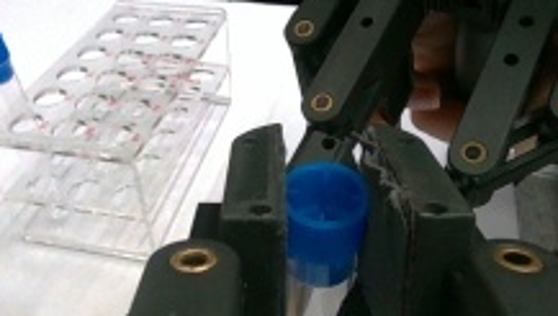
the blue cap at pixel column 322, row 224 or the spot at pixel column 420, row 91 farther away ... The spot at pixel column 420, row 91
more distant: the spot at pixel column 327, row 296 or the spot at pixel column 81, row 276 ... The spot at pixel column 81, row 276
far object the spot at pixel column 451, row 268 vs the spot at pixel column 119, row 93 ... The spot at pixel column 119, row 93
more distant: the spot at pixel column 96, row 42 or the spot at pixel column 309, row 286 ... The spot at pixel column 96, row 42
